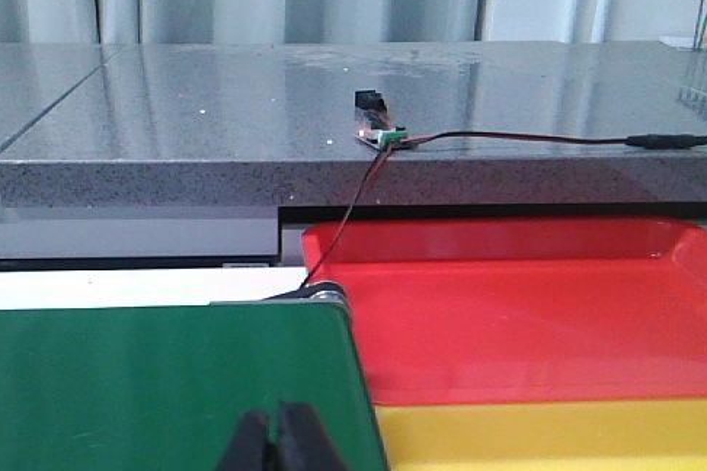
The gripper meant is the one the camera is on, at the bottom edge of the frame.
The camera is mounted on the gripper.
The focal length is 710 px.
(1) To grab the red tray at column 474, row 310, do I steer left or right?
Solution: Right
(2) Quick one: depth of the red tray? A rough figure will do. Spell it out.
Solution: Fifty-two centimetres
